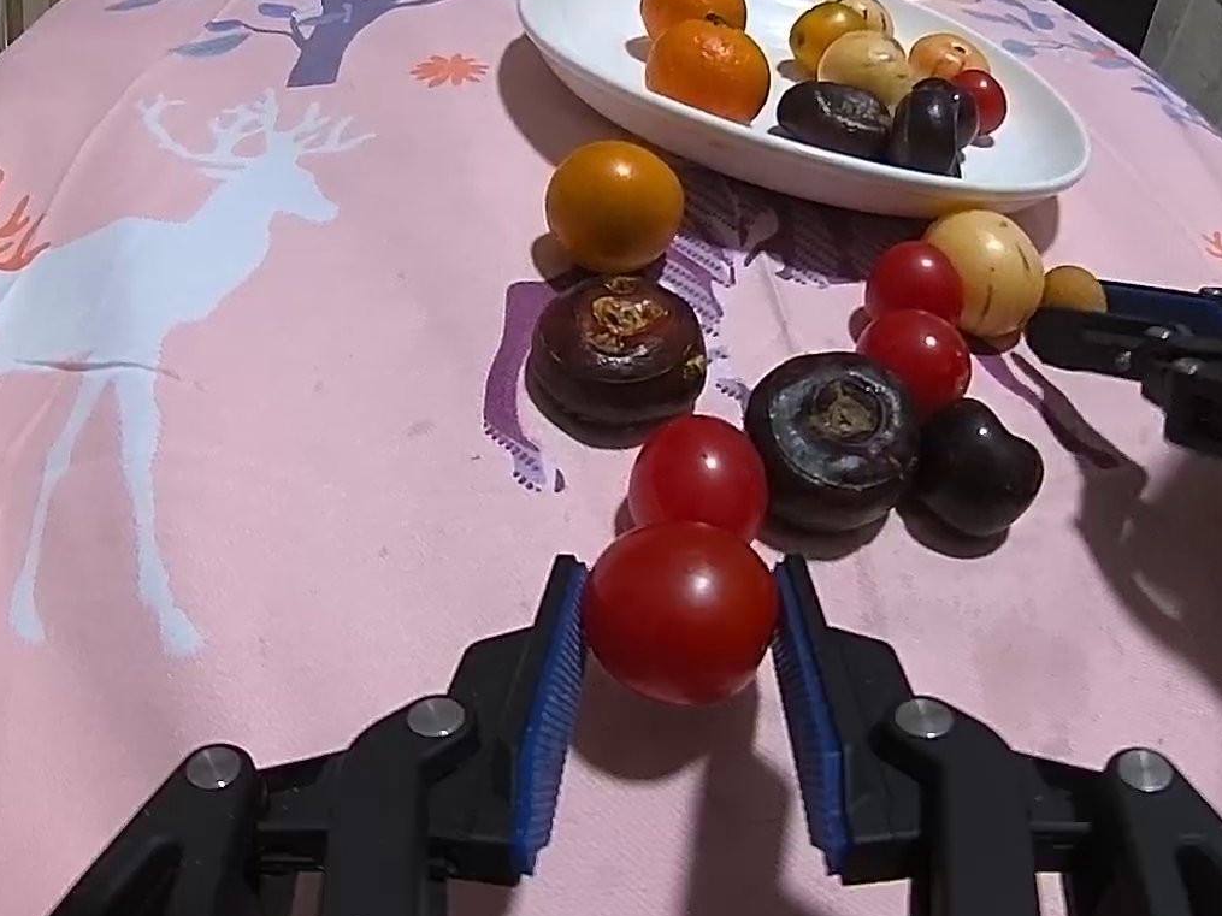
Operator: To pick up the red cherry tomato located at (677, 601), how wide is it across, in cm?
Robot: 2.9 centimetres.
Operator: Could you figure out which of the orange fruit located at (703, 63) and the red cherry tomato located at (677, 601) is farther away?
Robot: The orange fruit.
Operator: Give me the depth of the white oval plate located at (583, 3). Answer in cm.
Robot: 31.1 centimetres.
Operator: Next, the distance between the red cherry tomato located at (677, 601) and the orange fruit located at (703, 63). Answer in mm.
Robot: 197 millimetres.
